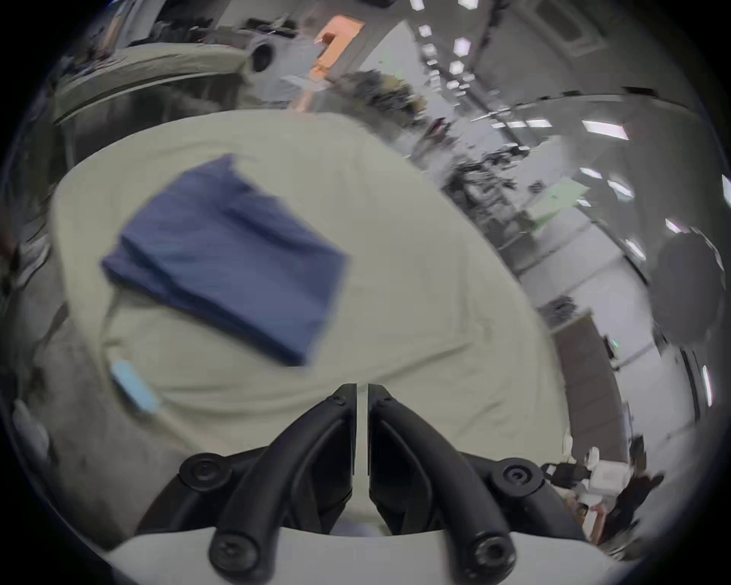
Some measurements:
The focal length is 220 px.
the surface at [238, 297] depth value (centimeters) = 16.5
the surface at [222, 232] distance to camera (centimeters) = 18.5
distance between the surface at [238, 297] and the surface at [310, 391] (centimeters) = 10.3
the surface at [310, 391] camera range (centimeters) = 17.4
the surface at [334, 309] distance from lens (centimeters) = 23.6
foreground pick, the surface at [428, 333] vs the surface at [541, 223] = surface at [428, 333]
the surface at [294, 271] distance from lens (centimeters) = 22.3
